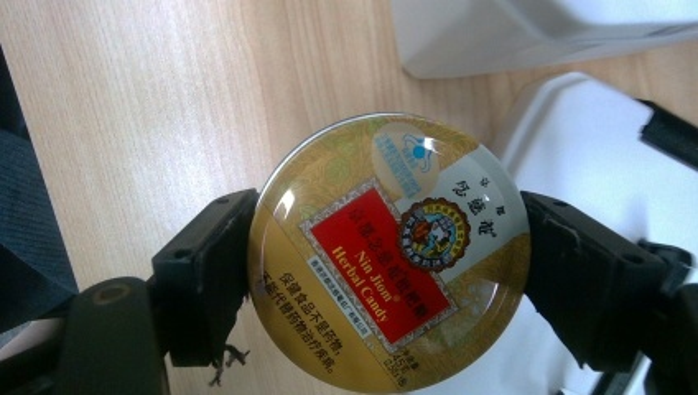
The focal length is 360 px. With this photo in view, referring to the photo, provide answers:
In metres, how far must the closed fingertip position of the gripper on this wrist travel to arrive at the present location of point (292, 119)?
0.100

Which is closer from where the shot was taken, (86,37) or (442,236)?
(442,236)

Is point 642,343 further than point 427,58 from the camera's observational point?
No

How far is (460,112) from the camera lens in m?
0.201

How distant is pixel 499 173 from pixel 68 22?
0.208 m

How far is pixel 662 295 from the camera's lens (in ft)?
0.211

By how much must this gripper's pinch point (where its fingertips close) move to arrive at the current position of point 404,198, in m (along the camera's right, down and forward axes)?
(0.004, -0.006, -0.032)

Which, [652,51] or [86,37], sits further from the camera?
[652,51]

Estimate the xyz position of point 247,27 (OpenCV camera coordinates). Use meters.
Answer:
(-0.051, -0.087, 0.182)

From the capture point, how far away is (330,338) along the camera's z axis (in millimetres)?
84

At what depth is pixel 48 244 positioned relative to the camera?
22.2cm

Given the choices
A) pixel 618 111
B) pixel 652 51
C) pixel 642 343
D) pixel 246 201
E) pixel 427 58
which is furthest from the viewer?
pixel 652 51

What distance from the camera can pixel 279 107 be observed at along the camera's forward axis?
0.189 m

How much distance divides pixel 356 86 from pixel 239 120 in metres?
0.065

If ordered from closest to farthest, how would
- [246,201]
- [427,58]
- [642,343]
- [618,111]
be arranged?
[642,343]
[246,201]
[427,58]
[618,111]

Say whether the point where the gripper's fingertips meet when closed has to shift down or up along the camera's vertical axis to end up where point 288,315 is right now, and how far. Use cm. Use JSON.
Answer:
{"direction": "down", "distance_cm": 2.1}

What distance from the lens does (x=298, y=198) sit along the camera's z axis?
0.080m

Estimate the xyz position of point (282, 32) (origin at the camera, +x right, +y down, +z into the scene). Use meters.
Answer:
(-0.034, -0.085, 0.184)

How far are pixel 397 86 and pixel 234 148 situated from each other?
94 mm

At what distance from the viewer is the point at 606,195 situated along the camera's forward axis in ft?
0.615

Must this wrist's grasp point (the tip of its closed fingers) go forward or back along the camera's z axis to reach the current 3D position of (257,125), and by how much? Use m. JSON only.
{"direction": "forward", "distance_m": 0.077}

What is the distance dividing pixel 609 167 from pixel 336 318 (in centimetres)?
17.8

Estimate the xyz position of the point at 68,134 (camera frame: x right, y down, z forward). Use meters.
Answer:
(-0.141, -0.032, 0.179)

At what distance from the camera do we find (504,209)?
0.083 metres

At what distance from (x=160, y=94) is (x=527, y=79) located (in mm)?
199

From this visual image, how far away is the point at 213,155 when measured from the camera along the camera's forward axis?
18.9cm
